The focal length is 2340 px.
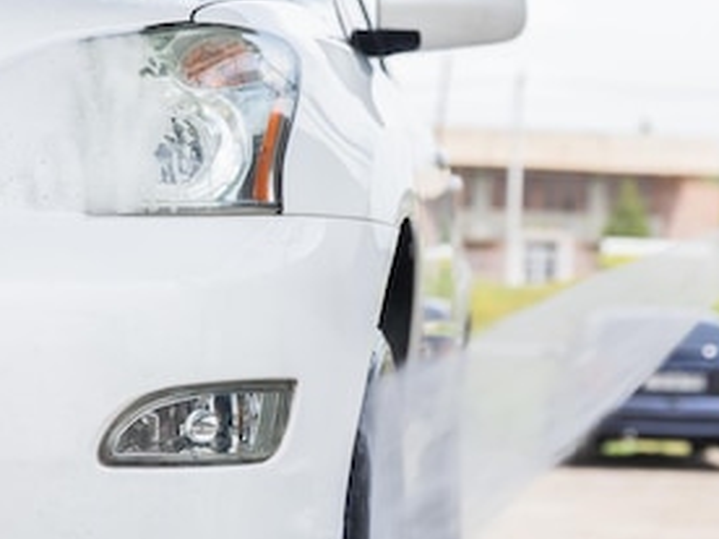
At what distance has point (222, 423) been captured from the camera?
2906 mm

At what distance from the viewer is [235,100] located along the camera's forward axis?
306 cm

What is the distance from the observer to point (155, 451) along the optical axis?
2859 mm

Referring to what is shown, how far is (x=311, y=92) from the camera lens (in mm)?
3215

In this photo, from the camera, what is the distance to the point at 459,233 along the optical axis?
6121mm

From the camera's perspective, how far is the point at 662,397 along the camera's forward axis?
61.0 ft

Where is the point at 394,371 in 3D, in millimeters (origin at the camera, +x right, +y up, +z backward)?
(58, -167, -3852)

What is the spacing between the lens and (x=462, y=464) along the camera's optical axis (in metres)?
6.19

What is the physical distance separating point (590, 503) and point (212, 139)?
11.0 meters

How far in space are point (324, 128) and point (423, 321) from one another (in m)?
1.43

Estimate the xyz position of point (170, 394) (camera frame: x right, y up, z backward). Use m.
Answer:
(-0.23, -0.15, -2.85)

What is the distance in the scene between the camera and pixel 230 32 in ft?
10.2

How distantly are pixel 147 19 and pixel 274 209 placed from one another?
0.31 m

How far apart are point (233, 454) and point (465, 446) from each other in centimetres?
329

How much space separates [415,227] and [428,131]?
51.5 inches

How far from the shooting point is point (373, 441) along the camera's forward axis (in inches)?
135

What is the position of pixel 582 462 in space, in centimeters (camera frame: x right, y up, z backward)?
(179, -155, -1880)
